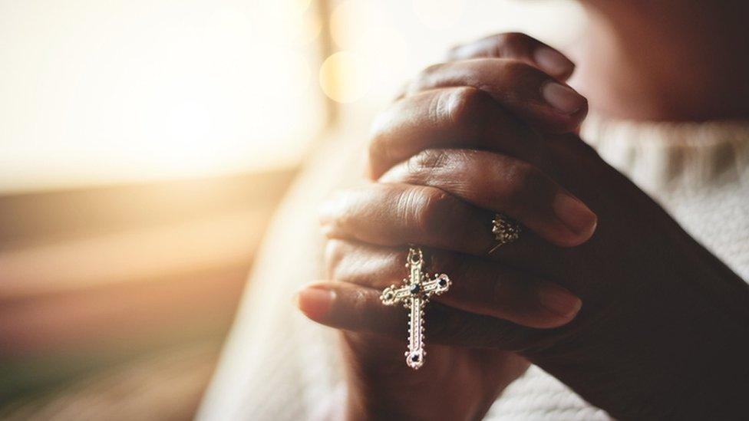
What's the distance between the cross pendant at (415,302) and the point at (429,209)?
~2.8 cm
Range to the cross pendant?
~18.5 cm
I'd like the distance from the camera to the point at (492,323).
~18.7 cm
Can you estimate how far the point at (492,323) is from the point at (370,201)?
~4.9 cm
For this image, determine the depth of the point at (370,201).
~19.1 cm
How far from the camera would you say the point at (429,209) is?
~17.6 cm
